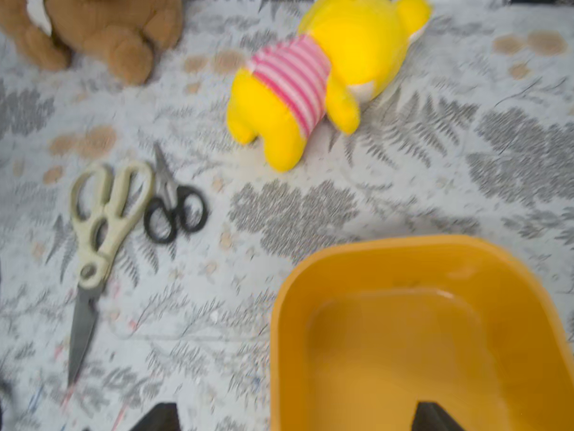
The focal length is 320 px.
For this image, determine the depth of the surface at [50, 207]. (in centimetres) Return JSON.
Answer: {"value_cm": 32.9}
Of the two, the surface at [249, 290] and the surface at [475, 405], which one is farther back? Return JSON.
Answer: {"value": "surface at [249, 290]"}
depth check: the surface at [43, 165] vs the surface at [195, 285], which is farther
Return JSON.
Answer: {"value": "surface at [43, 165]"}
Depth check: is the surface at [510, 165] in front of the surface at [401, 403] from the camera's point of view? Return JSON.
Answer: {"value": false}
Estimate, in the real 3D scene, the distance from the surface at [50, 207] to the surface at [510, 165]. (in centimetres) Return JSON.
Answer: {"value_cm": 44.6}
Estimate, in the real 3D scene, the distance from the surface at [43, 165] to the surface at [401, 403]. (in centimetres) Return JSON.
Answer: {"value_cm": 40.9}
